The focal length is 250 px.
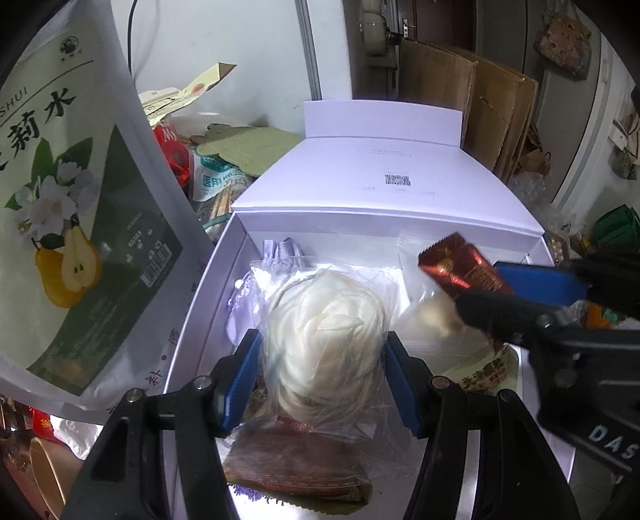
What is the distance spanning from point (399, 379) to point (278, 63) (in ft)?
1.184

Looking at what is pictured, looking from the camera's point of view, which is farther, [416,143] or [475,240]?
[416,143]

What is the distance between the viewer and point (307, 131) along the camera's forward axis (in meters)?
0.305

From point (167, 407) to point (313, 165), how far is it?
0.203 meters

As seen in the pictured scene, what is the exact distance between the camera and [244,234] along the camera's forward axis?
164 mm

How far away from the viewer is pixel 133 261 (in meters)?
0.105

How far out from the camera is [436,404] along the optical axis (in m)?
0.065

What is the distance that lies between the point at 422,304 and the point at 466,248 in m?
0.052

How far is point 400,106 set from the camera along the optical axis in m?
0.256

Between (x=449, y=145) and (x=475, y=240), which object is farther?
(x=449, y=145)

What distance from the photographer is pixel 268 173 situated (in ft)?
0.643

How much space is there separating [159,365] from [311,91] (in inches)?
13.83

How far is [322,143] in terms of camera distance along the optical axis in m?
0.274

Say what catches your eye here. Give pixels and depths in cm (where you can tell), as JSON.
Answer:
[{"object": "brown packet", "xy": [296, 468], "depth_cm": 8.2}, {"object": "clear bag", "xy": [436, 320]}, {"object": "box lid", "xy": [384, 192], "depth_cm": 15.3}, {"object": "open lilac box", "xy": [188, 320], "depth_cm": 11.4}, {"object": "lilac pouch", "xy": [280, 252], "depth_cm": 15.7}]

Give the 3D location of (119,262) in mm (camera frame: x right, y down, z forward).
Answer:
(-104, -4, 97)

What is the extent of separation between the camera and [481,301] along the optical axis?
87 mm

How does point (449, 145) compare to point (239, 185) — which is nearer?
point (239, 185)

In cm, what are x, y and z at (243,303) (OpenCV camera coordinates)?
(-4.6, 2.0, 14.3)
